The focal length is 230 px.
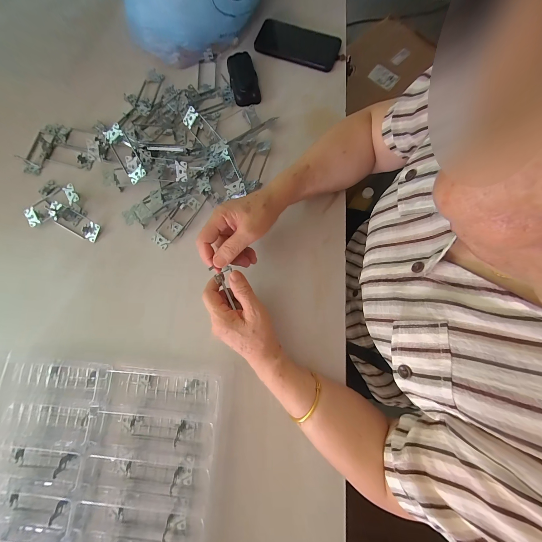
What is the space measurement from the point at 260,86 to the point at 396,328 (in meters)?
0.50

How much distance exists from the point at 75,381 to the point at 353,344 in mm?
465

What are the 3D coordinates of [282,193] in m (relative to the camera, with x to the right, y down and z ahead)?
(0.015, -0.108, 0.326)

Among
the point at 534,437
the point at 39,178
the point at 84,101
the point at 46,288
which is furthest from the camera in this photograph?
the point at 84,101

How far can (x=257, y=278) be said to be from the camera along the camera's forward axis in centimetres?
37.5

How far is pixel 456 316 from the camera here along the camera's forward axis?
20.4 centimetres

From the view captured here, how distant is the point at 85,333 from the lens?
39.3 centimetres

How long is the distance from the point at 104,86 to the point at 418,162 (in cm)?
64.2

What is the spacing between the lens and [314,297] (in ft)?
1.24

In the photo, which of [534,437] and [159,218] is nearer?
[534,437]

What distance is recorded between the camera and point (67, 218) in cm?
42.3

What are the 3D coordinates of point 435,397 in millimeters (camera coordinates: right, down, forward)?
(145, 112, 207)

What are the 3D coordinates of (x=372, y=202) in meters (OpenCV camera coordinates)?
(0.438, -0.293, 1.008)

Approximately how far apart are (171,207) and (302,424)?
39.6 cm

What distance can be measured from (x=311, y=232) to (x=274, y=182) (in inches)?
4.53

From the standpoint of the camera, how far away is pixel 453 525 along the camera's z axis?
20.6cm

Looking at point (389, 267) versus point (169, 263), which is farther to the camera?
point (169, 263)

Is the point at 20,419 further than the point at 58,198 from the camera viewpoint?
No

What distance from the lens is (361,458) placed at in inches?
11.32

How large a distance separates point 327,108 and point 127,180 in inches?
15.99

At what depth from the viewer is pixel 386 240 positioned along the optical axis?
28.9cm

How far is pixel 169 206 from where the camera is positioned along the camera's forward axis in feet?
1.35

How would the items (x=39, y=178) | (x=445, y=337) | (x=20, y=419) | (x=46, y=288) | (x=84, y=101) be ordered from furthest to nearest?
(x=84, y=101)
(x=39, y=178)
(x=46, y=288)
(x=20, y=419)
(x=445, y=337)
